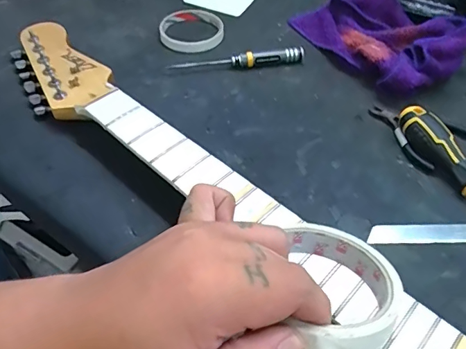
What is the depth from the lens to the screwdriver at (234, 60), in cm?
53.4
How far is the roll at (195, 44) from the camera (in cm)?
57.3
